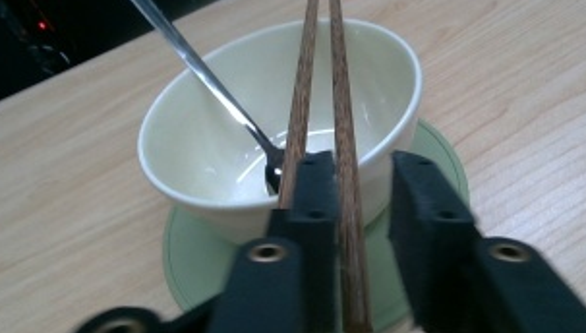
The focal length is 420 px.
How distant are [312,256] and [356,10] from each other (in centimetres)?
32.2

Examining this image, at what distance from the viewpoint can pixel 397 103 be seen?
0.19m

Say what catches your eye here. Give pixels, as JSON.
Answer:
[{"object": "chopsticks", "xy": [341, 76]}]

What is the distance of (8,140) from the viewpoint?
0.36 meters

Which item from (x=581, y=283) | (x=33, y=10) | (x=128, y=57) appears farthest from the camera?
(x=33, y=10)

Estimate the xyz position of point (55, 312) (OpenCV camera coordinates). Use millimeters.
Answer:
(-121, 74, 222)

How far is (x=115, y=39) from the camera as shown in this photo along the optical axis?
5.571ft

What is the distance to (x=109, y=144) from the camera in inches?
12.53

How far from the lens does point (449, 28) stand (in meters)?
0.30

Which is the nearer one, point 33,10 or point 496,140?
point 496,140

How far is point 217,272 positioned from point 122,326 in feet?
0.48

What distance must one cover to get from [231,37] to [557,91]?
0.27m

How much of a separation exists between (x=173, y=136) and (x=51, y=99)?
0.26 metres

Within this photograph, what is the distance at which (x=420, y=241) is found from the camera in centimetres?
7.6

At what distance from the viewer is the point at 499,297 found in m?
0.06

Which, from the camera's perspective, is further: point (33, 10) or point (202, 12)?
point (33, 10)

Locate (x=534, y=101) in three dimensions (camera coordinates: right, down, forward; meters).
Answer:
(0.137, -0.037, 0.227)

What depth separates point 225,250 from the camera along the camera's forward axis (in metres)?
0.21
